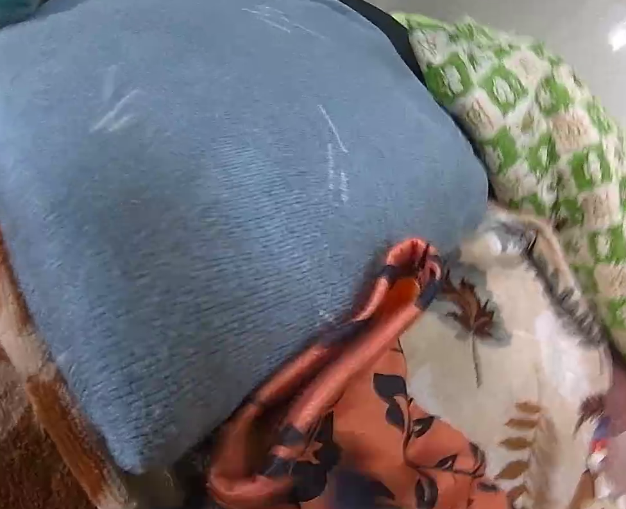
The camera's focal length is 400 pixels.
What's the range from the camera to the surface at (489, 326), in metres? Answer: 0.270 m
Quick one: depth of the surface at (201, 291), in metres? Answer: 0.088 m
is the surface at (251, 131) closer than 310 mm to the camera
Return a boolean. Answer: True
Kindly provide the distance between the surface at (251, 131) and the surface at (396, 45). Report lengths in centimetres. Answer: 24.0 cm
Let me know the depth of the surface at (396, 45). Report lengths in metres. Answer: 0.300 m
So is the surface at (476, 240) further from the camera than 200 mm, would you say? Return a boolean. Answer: True
